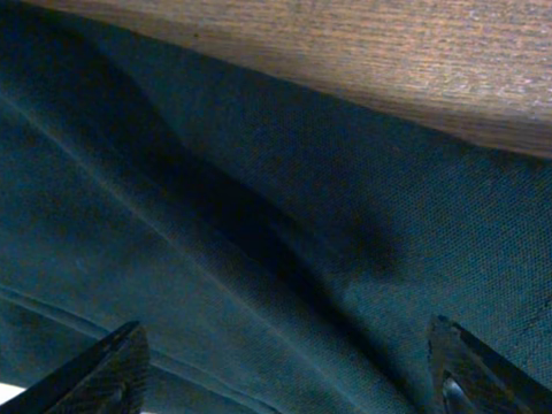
Of the two, the spot at pixel (x=487, y=270) and the spot at pixel (x=151, y=260), the farther is the spot at pixel (x=151, y=260).
Measured point to point, the spot at pixel (x=312, y=263) and the spot at pixel (x=321, y=91) are 64 mm apart.
Taking depth into account, the spot at pixel (x=375, y=280) and the spot at pixel (x=92, y=385) are 93 mm apart.
By my estimate, the spot at pixel (x=321, y=91) is 138 mm from the camera.
The camera sees the spot at pixel (x=188, y=244) at a depth of 135 mm.
The spot at pixel (x=312, y=263) sits 138 mm from the camera.
